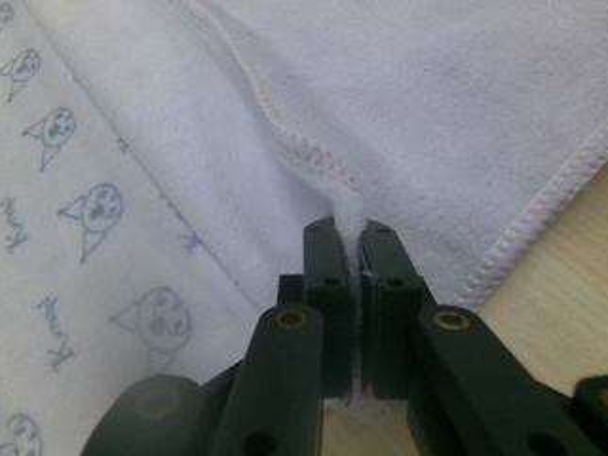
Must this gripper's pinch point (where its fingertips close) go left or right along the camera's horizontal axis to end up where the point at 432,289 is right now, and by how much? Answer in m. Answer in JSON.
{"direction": "right", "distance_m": 0.021}

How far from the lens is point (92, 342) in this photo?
121mm

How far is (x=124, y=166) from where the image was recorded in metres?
0.160

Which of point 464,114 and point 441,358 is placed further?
point 464,114

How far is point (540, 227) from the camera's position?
0.304 ft

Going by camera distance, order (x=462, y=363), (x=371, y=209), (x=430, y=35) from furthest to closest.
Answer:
(x=430, y=35) → (x=371, y=209) → (x=462, y=363)

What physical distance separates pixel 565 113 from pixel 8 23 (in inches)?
10.74

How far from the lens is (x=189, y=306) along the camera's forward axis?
115 millimetres

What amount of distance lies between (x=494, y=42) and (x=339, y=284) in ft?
0.308

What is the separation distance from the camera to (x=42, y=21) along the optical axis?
214 mm

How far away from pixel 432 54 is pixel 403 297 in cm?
9.1

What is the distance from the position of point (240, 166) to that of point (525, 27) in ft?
0.316

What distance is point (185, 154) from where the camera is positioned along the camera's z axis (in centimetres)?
15.0

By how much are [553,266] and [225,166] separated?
0.334ft

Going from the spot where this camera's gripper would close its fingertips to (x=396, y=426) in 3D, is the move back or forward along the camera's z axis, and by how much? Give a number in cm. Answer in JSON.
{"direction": "back", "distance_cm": 2.0}

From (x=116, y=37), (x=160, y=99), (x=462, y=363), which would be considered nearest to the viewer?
(x=462, y=363)

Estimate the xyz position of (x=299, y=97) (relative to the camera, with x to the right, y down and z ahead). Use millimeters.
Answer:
(-2, -47, 148)

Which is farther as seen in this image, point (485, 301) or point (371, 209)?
point (371, 209)

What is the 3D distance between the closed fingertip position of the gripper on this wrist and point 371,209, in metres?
0.016

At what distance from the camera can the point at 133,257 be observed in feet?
0.435

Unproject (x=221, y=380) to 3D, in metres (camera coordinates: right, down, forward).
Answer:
(-0.013, 0.024, 0.066)

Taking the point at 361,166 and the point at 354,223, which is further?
the point at 361,166

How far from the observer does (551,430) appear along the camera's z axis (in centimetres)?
4.7

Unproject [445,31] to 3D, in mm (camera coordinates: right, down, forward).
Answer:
(46, -64, 134)

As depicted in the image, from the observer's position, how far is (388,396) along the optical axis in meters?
0.080

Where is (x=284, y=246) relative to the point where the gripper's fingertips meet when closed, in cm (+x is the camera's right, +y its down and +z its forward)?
(-1.6, -0.3, 0.3)

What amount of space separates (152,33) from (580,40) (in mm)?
169
